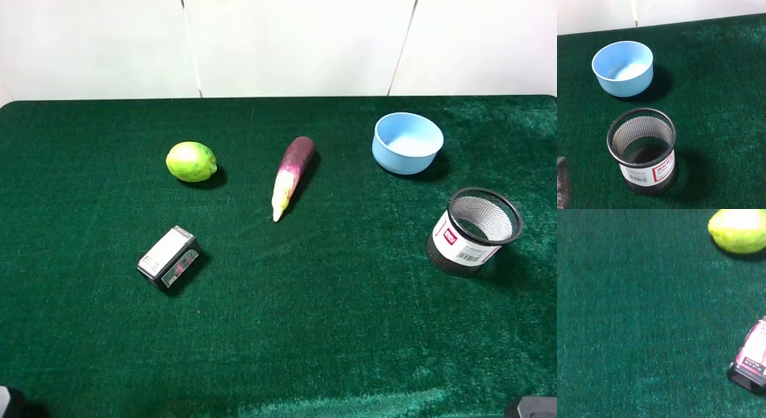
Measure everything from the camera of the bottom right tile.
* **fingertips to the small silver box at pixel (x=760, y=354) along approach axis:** 221 mm
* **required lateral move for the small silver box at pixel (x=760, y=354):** Right
